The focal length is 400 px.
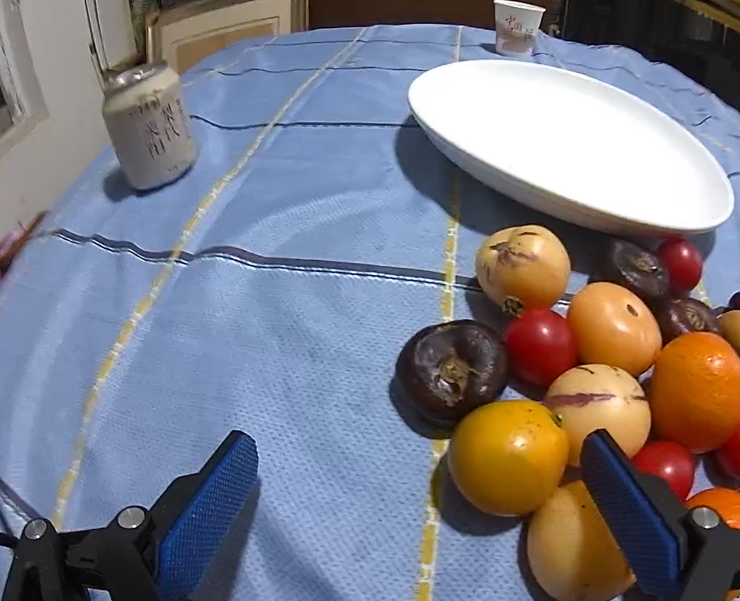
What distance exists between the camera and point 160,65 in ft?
0.743

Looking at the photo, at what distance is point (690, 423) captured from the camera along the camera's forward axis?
99 mm

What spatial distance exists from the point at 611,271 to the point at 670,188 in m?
0.155

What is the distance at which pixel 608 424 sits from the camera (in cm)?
10.7

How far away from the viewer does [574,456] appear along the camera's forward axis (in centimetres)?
11.2

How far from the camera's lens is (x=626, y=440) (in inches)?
4.15

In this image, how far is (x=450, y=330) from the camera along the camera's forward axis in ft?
0.469

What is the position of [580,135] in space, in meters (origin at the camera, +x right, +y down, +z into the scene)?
(0.171, -0.142, 0.276)

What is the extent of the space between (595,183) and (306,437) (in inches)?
9.43

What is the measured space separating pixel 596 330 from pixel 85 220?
34.1 cm

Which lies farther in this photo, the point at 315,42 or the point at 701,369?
the point at 315,42

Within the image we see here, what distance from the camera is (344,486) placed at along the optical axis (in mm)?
128

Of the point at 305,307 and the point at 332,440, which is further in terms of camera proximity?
the point at 305,307

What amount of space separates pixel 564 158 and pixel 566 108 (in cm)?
10.4

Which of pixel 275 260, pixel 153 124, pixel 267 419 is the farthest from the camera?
pixel 153 124

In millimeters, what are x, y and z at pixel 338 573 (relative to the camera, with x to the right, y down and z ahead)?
(-13, 87, 105)

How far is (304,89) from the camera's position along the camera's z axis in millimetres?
371

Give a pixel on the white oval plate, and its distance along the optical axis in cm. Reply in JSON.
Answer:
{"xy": [565, 140], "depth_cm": 27.0}
